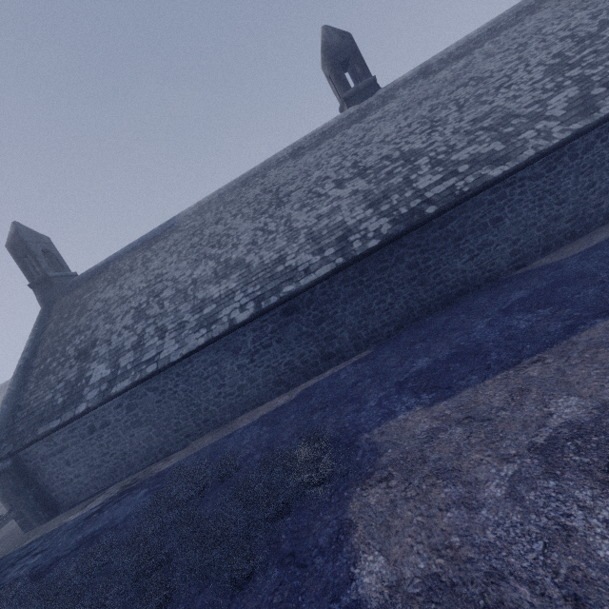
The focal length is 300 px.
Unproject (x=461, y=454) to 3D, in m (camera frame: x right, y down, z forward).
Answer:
(2.23, 2.12, 4.30)

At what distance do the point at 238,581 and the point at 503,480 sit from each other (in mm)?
3709

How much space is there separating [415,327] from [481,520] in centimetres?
672

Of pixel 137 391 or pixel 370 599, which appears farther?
pixel 137 391

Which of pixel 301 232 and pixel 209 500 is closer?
pixel 209 500

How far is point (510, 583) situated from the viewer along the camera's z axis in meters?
2.74

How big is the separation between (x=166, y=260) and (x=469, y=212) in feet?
40.5

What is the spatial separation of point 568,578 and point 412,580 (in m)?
1.38

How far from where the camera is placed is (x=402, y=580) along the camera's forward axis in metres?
3.22

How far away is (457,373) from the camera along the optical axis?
618 centimetres

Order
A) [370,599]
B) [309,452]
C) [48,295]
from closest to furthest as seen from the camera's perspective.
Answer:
[370,599], [309,452], [48,295]

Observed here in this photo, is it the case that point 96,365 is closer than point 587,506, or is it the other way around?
point 587,506

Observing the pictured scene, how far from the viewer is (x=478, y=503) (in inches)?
140

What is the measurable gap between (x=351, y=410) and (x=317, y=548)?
3.15 m

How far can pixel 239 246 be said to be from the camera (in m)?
12.3

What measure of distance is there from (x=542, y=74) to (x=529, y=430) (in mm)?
13179

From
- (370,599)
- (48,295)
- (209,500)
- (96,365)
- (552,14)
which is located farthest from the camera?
(48,295)

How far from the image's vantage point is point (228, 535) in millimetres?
4801

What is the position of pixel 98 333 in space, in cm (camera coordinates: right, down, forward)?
(-873, 123, 1290)

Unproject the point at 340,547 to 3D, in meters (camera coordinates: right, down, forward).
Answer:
(0.46, 3.17, 3.96)

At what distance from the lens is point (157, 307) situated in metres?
12.2

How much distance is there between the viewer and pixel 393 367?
26.0 ft

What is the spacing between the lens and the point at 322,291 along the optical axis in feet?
32.5
